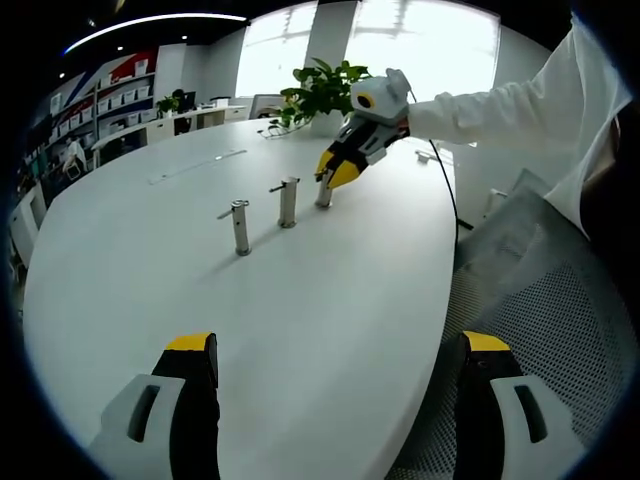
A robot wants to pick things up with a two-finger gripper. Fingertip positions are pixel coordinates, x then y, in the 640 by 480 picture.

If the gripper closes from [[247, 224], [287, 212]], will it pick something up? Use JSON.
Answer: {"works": false, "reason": "finger_hits_object"}

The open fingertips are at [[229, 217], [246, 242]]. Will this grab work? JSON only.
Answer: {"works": true}

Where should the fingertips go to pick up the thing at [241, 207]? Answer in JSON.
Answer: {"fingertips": [[218, 254], [253, 211]]}

